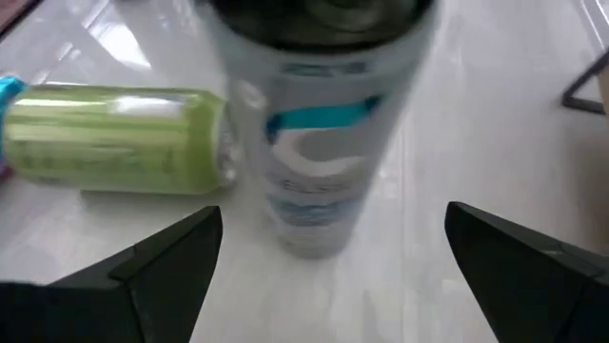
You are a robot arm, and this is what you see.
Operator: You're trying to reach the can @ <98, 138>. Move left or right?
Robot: Left, I think.
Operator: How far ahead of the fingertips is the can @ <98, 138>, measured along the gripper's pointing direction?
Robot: 2.6 in.
